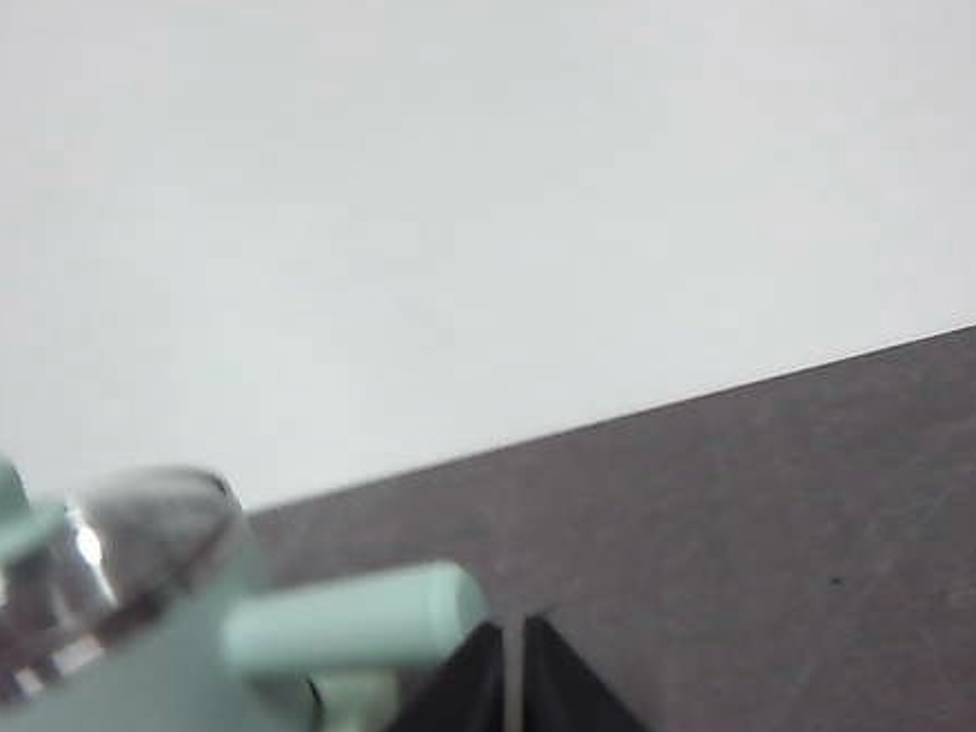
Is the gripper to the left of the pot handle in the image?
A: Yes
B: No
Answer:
B
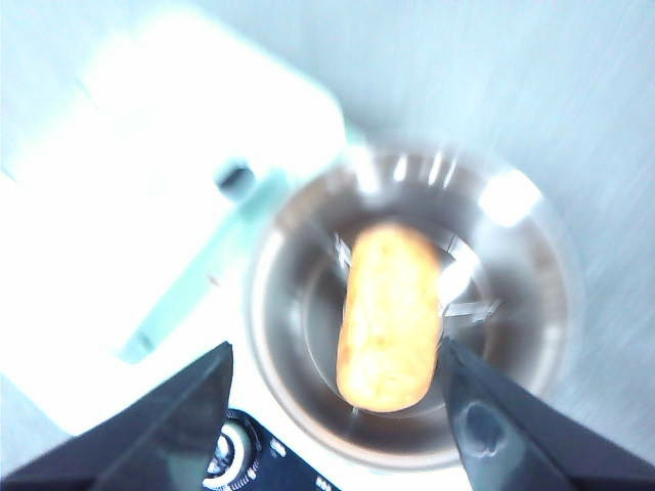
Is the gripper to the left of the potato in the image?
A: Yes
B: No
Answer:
A
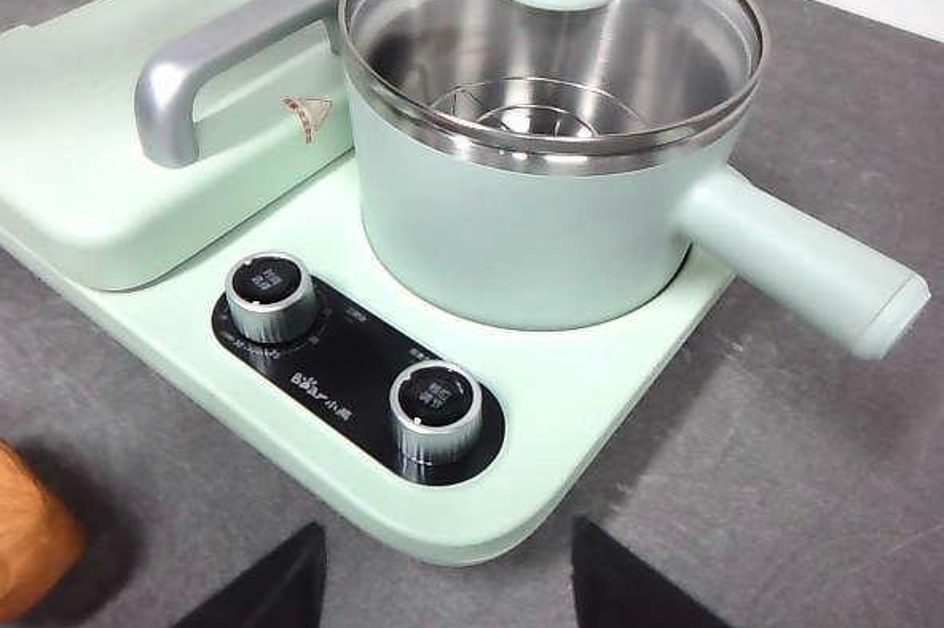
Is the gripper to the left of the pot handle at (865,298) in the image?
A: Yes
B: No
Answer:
A
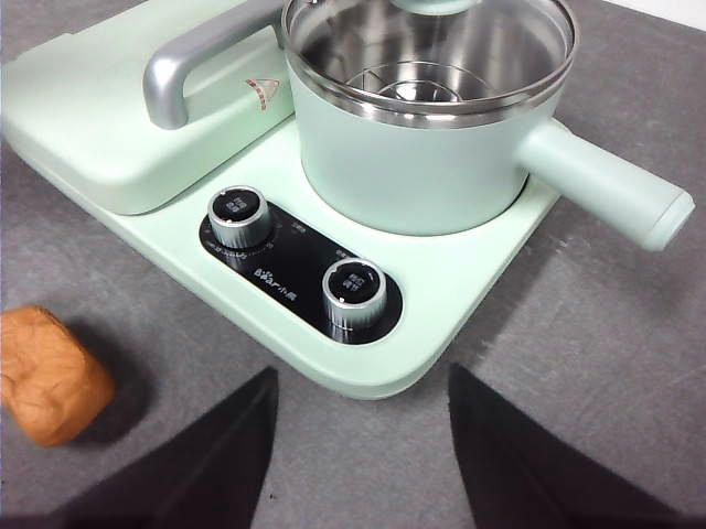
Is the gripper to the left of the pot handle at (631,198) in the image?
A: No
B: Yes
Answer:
B
